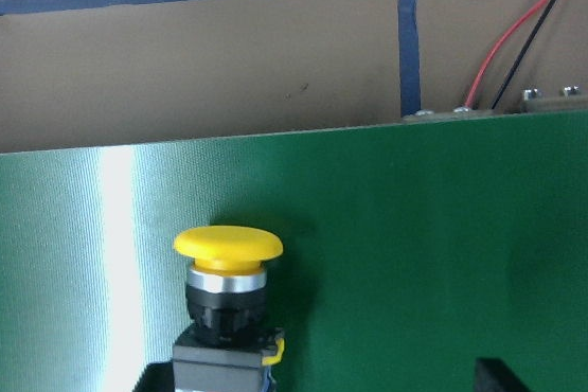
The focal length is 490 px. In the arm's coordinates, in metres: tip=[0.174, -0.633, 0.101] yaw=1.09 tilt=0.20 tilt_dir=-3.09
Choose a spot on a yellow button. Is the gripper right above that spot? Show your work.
Yellow button: pixel (226, 312)
Where the gripper would land: (324, 343)
Error right in the picture ≈ -0.034 m
Error up in the picture ≈ 0.017 m
Picture right, in the arm's axes = (cos(yaw), sin(yaw)) = (cos(1.09), sin(1.09)) = (0.462, 0.887)
Picture up, in the arm's axes = (-sin(yaw), cos(yaw)) = (-0.887, 0.462)
Move = error right × picture right + error up × picture up = -0.034 × (0.462, 0.887) + 0.017 × (-0.887, 0.462) = (-0.031, -0.022) m
New position = tip + move = (0.174, -0.633) + (-0.031, -0.022) = (0.143, -0.655) m
Distance to move = √((-0.031)² + (-0.022)²) = 0.038 m
Lined up (within 0.02 m)? 0.038 ≥ 0.02, so no
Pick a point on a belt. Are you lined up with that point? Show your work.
Belt: pixel (453, 226)
Where the gripper would land: (324, 343)
Error right in the picture ≈ 0.052 m
Error up in the picture ≈ 0.046 m
Picture right, in the arm's axes = (cos(yaw), sin(yaw)) = (cos(1.09), sin(1.09)) = (0.462, 0.887)
Picture up, in the arm's axes = (-sin(yaw), cos(yaw)) = (-0.887, 0.462)
Move = error right × picture right + error up × picture up = 0.052 × (0.462, 0.887) + 0.046 × (-0.887, 0.462) = (-0.017, 0.067) m
New position = tip + move = (0.174, -0.633) + (-0.017, 0.067) = (0.157, -0.566) m
Distance to move = √((-0.017)² + 0.067²) = 0.069 m
Lined up (within 0.02 m)? 0.069 ≥ 0.02, so no
